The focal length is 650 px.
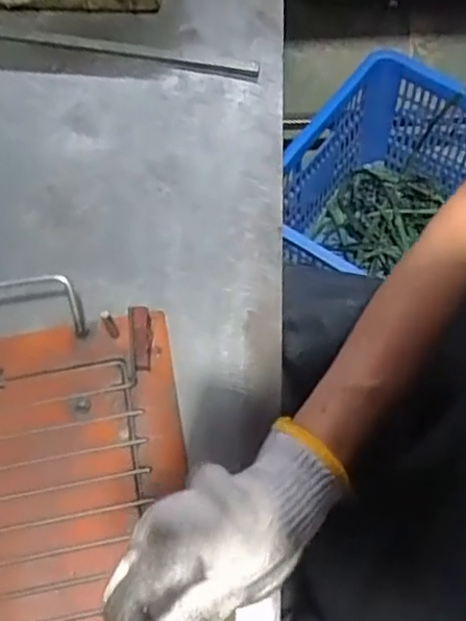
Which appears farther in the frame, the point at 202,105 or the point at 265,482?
the point at 202,105

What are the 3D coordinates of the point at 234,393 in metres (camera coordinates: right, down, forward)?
(0.001, 0.060, 0.469)

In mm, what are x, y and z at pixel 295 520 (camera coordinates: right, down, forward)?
(32, 106, 326)

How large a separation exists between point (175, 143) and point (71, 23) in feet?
0.533

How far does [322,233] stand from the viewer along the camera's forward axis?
4.178 feet

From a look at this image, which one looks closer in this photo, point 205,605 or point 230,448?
point 205,605

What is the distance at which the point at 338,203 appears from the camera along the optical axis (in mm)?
1272

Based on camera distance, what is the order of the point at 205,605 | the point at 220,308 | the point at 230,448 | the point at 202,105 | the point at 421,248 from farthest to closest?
the point at 202,105 → the point at 220,308 → the point at 230,448 → the point at 421,248 → the point at 205,605

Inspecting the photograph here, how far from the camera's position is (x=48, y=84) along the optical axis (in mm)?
578

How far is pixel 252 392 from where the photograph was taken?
469 mm

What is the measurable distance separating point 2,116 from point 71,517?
0.339m

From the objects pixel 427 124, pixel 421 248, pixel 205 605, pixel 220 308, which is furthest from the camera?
pixel 427 124

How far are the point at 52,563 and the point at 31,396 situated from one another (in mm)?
113

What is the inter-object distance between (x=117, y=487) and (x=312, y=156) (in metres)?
0.820

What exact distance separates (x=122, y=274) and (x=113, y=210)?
5.6 centimetres

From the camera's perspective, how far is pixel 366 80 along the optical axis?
1079mm

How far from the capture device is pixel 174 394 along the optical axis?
46.3 centimetres

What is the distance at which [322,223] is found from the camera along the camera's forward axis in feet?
4.176

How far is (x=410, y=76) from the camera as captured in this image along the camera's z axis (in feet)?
3.516

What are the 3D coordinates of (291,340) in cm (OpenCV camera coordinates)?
(6.0, 3.1, 66.0)

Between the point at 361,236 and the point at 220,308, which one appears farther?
the point at 361,236

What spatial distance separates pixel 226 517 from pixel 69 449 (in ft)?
0.544

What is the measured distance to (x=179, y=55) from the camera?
58.4 centimetres
